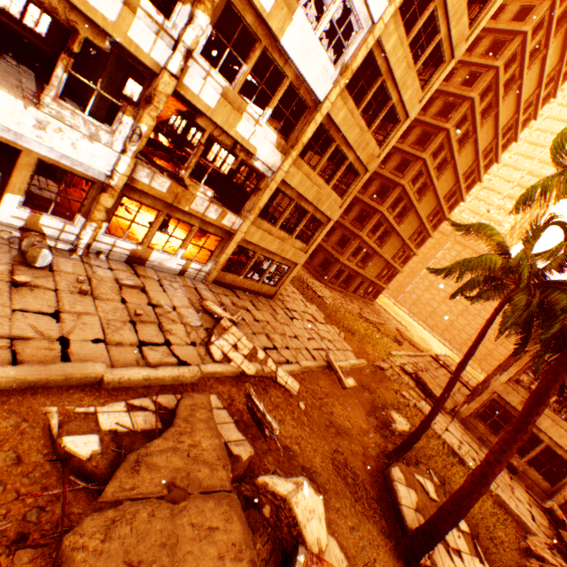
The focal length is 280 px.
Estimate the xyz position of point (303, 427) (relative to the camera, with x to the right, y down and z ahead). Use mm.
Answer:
(612, 4424, 8711)

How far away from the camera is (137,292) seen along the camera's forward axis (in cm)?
909

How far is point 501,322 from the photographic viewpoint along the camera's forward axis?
951cm

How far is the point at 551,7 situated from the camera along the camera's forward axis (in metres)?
23.9

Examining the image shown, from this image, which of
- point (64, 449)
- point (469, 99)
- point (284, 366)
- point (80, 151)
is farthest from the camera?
point (469, 99)

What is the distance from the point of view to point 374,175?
29547mm

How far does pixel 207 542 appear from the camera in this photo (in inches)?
137

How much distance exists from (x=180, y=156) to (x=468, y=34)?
16509mm

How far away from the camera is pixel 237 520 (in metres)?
3.88

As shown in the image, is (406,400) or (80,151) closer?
(80,151)

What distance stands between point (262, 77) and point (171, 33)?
7.53 m

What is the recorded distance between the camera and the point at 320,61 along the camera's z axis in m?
9.74

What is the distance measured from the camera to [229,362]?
29.5ft

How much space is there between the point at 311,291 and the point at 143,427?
62.4ft

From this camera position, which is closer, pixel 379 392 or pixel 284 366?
pixel 284 366

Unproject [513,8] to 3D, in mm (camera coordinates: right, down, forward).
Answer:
(20261, -24243, 24984)

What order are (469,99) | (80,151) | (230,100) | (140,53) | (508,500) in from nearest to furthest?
(140,53), (80,151), (230,100), (508,500), (469,99)

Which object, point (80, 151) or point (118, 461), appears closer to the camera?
point (118, 461)

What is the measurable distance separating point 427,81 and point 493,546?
18364mm

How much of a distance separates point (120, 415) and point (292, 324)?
10.6 meters

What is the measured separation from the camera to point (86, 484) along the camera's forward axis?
3.79m

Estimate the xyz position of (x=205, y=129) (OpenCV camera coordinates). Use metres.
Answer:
(-2.46, -4.88, 9.01)

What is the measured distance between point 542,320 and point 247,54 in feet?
47.7
